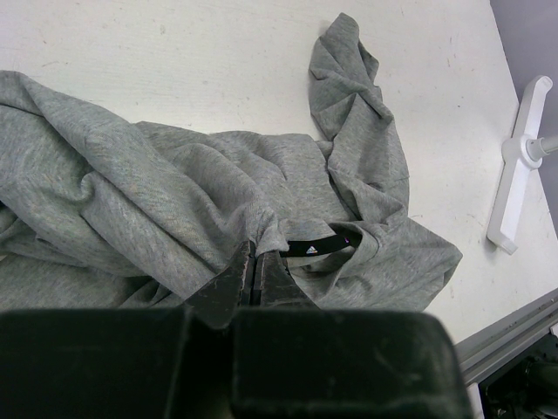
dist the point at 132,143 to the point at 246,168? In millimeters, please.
I'd say 80mm.
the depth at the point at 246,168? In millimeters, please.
I'd say 252mm.
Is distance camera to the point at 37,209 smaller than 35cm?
Yes.
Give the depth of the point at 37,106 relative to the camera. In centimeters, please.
19.8cm or so.
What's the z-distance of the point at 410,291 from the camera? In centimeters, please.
Looks like 30.7cm.
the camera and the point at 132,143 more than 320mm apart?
No.
